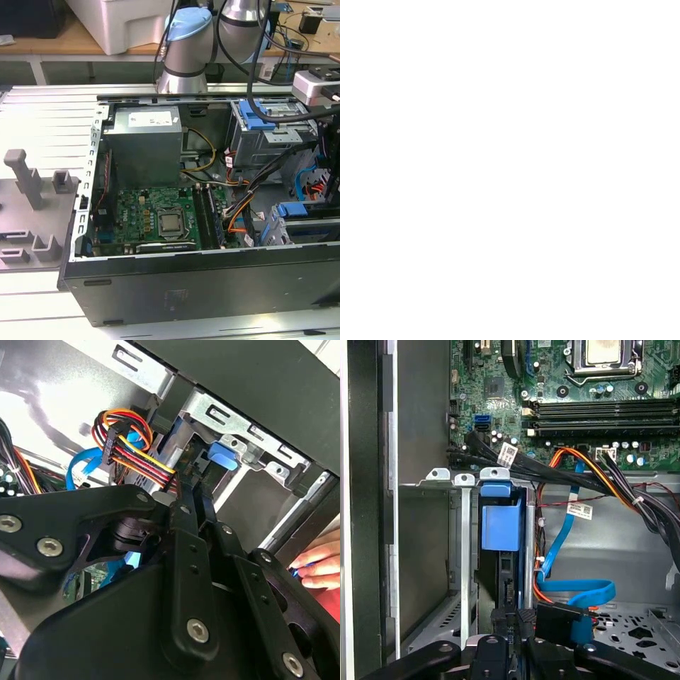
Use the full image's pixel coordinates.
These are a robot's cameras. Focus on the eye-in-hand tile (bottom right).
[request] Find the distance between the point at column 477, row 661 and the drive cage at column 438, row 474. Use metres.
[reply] 0.11 metres
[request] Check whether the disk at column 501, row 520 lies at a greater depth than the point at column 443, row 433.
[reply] No
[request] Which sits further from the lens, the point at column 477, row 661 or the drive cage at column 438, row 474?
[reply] The drive cage at column 438, row 474
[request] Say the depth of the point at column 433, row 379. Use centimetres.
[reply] 26 centimetres
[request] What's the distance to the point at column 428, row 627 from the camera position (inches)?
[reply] 9 inches
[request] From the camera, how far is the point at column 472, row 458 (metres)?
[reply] 0.26 metres
